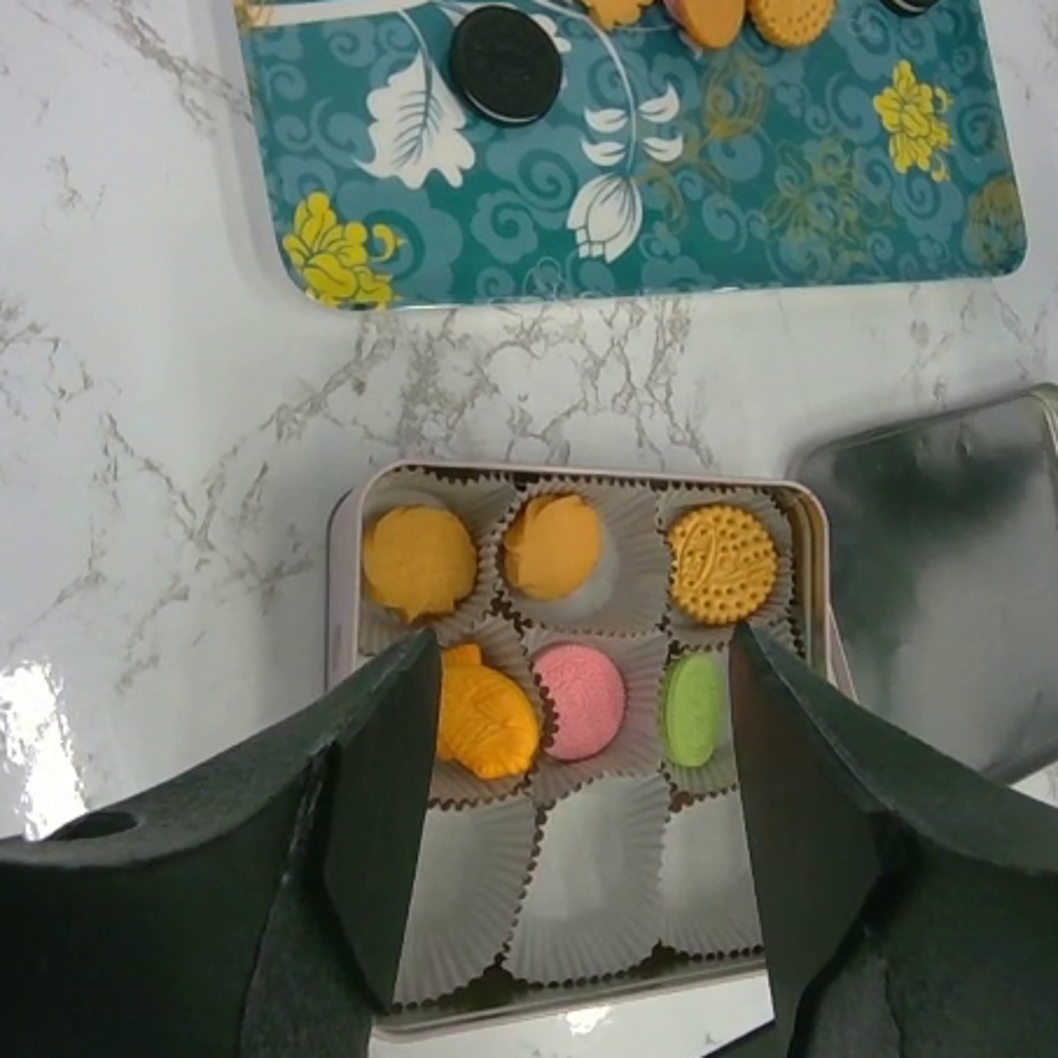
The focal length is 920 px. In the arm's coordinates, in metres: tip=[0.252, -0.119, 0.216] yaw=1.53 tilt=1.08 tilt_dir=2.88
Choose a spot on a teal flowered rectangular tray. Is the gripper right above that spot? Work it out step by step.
Teal flowered rectangular tray: at (839, 162)
Where the gripper would land: (374, 663)
Gap right in the picture ≈ 0.214 m
Gap up in the picture ≈ 0.243 m
Picture right, in the arm's axes = (cos(yaw), sin(yaw)) = (cos(1.53), sin(1.53)) = (0.041, 0.999)
Picture up, in the arm's axes = (-sin(yaw), cos(yaw)) = (-0.999, 0.041)
Move = gap right × picture right + gap up × picture up = 0.214 × (0.041, 0.999) + 0.243 × (-0.999, 0.041) = (-0.234, 0.224) m
Target = tip + move = (0.252, -0.119) + (-0.234, 0.224) = (0.018, 0.105) m
Length of the move = √((-0.234)² + 0.224²) = 0.324 m
Lined up (within 0.02 m)? 0.324 ≥ 0.02, so no
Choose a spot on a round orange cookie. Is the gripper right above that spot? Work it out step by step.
Round orange cookie: at (802, 17)
Where the gripper would land: (374, 663)
Gap right in the picture ≈ 0.182 m
Gap up in the picture ≈ 0.300 m
Picture right, in the arm's axes = (cos(yaw), sin(yaw)) = (cos(1.53), sin(1.53)) = (0.041, 0.999)
Picture up, in the arm's axes = (-sin(yaw), cos(yaw)) = (-0.999, 0.041)
Move = gap right × picture right + gap up × picture up = 0.182 × (0.041, 0.999) + 0.300 × (-0.999, 0.041) = (-0.292, 0.194) m
Target = tip + move = (0.252, -0.119) + (-0.292, 0.194) = (-0.040, 0.075) m
Length of the move = √((-0.292)² + 0.194²) = 0.351 m
Lined up (within 0.02 m)? 0.351 ≥ 0.02, so no
